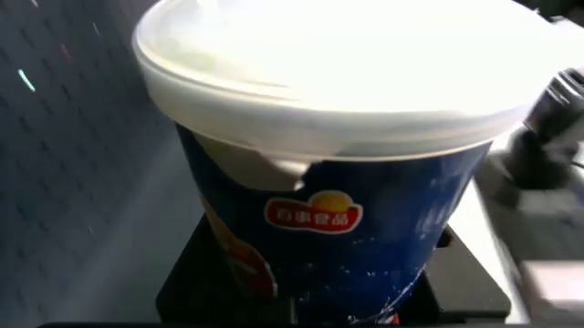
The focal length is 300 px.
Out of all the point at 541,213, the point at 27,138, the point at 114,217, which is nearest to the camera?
the point at 27,138

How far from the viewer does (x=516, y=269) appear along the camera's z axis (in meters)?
0.384

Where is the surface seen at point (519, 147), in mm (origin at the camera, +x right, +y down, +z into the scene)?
(342, -36, 448)

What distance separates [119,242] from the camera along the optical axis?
0.321 meters

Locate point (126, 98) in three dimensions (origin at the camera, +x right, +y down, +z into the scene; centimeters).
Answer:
(-20.9, -9.1, 37.3)

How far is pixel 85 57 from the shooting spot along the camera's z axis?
313mm

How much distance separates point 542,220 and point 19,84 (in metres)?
0.627

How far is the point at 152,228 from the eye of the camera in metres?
0.330

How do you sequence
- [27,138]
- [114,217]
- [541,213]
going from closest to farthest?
[27,138]
[114,217]
[541,213]

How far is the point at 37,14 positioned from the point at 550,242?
635 millimetres

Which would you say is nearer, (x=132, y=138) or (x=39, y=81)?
(x=39, y=81)

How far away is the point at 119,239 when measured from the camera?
0.324m

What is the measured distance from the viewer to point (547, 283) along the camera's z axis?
14.36 inches

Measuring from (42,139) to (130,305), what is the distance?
170 mm

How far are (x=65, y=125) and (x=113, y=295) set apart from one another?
0.171m

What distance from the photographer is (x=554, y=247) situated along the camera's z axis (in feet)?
1.295

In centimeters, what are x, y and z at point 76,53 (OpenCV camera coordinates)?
(-22.1, -12.0, 30.2)

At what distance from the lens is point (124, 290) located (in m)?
0.278

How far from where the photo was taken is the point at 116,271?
0.293 m

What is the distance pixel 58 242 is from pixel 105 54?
0.692ft

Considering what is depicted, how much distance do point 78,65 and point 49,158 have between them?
0.103 meters

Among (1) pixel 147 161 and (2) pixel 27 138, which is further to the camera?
(1) pixel 147 161
